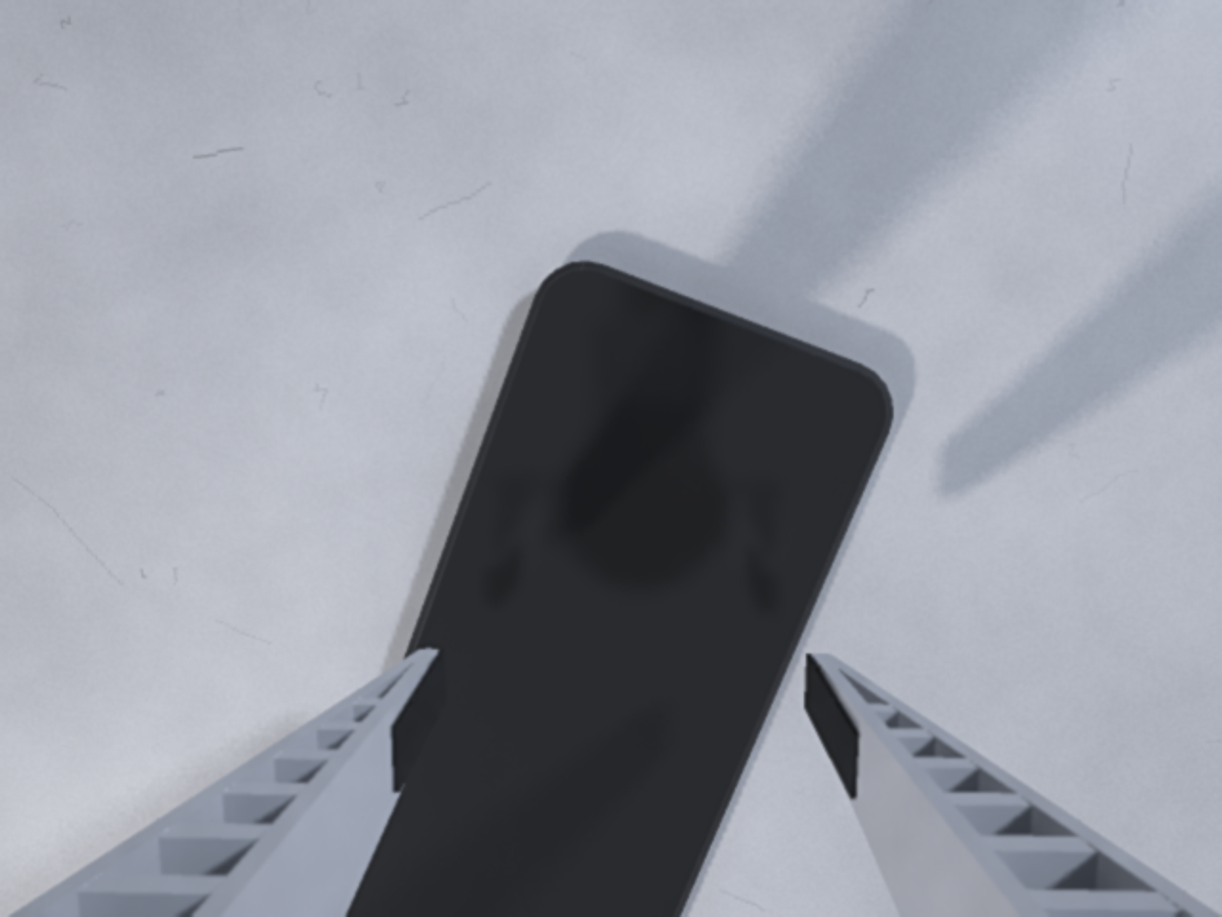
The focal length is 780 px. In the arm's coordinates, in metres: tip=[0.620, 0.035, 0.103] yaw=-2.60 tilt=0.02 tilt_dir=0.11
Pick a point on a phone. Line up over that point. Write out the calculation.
Phone: pixel (621, 600)
Spot straight below the gripper: (627, 627)
Offset right in the picture ~ -0.001 m
Offset up in the picture ~ 0.005 m
Picture right, in the arm's axes = (cos(yaw), sin(yaw)) = (cos(-2.60), sin(-2.60)) = (-0.857, -0.516)
Picture up, in the arm's axes = (-sin(yaw), cos(yaw)) = (0.516, -0.857)
Move = offset right * picture right + offset up * picture up = -0.001 * (-0.857, -0.516) + 0.005 * (0.516, -0.857) = (0.003, -0.004) m
Goal = tip + move = (0.620, 0.035) + (0.003, -0.004) = (0.623, 0.031) m
Distance to move = sqrt(0.003**2 + (-0.004)**2) = 0.005 m
Lined up before the move (within 0.02 m)? 0.005 < 0.02, so yes
